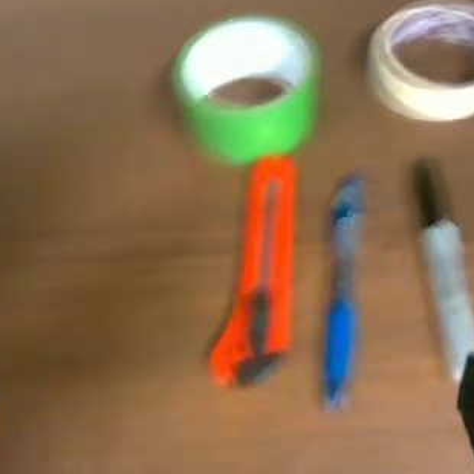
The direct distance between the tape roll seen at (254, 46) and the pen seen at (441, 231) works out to 17.7 cm.
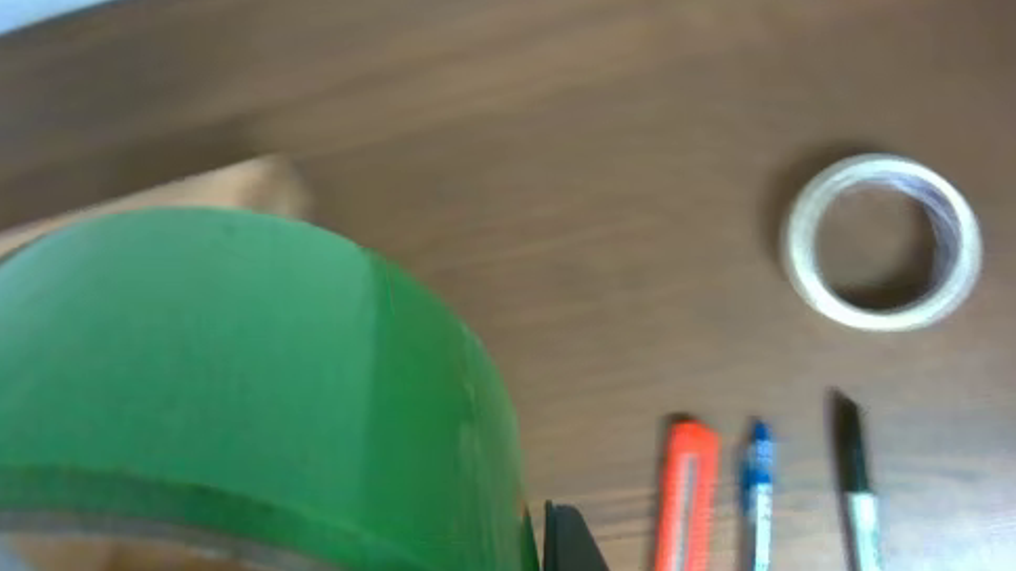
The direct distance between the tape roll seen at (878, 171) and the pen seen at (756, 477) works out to 18.3 cm.
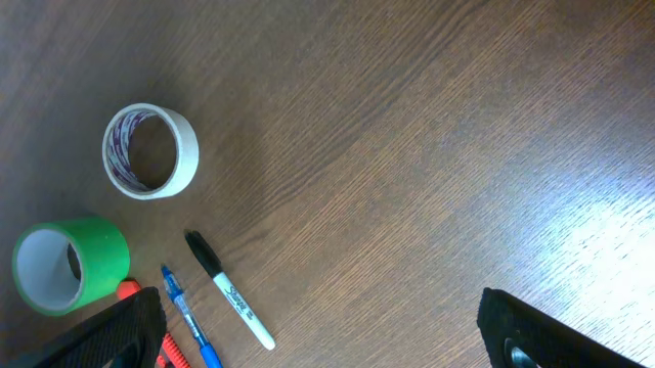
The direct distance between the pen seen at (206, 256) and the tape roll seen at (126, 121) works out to 15.3 cm.
